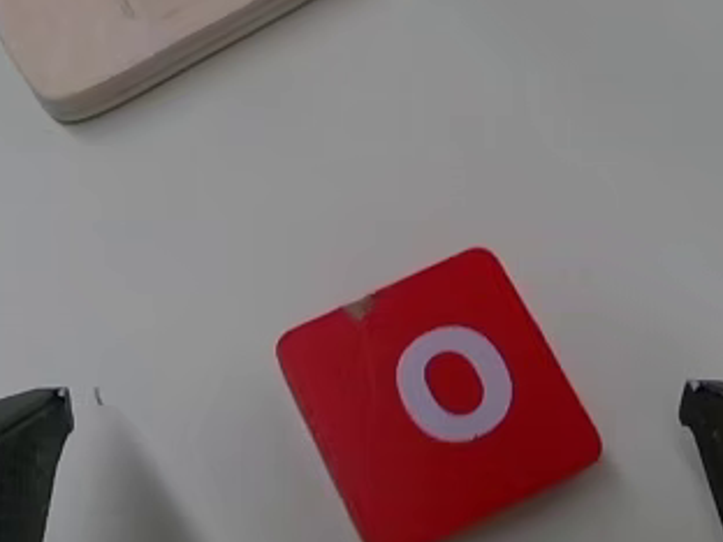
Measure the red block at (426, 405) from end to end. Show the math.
True size ~ 2.8 cm
Edge pixels: (322, 457), (548, 345)
Size in the image = sqrt((548 - 322)**2 + (457 - 345)**2) = 252 px
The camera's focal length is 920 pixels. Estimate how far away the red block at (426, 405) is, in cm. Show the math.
Distance = focal length * true size / size in the image = 920 * 2.8 / 252 = 10.2 cm
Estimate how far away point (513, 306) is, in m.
0.10
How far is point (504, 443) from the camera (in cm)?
10.0
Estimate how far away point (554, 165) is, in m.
0.12
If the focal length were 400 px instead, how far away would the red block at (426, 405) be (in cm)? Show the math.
Distance = focal length * true size / size in the image = 400 * 2.8 / 252 = 4.4 cm
